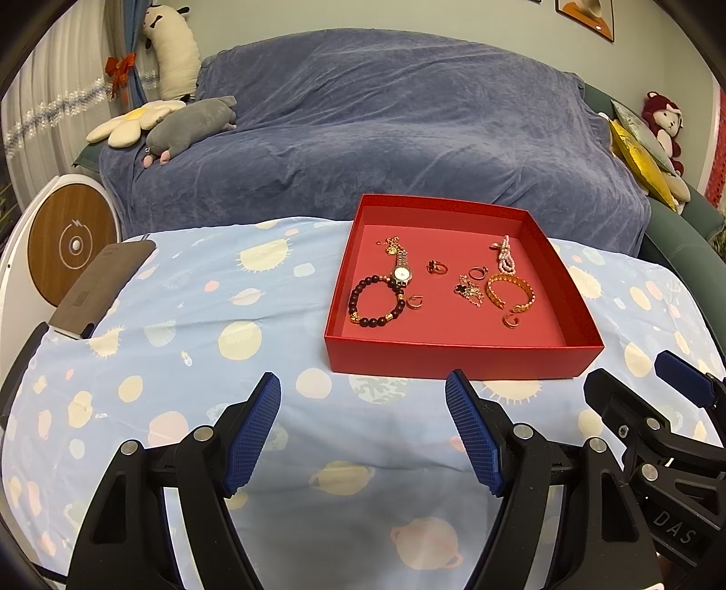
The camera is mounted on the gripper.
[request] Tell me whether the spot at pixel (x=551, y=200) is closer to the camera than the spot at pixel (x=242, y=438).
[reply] no
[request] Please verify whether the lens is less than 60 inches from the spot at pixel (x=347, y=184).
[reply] yes
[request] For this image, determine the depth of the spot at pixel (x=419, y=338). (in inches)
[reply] About 10.0 inches from the camera.
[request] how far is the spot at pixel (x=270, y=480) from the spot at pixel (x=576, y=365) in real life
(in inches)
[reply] That's roughly 10.5 inches.
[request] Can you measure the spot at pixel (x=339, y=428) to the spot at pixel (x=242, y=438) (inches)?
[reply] It comes to 5.4 inches.
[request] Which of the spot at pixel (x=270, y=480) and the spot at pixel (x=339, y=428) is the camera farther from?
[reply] That would be the spot at pixel (x=339, y=428).
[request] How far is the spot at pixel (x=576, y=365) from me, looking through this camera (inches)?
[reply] Around 7.6 inches.
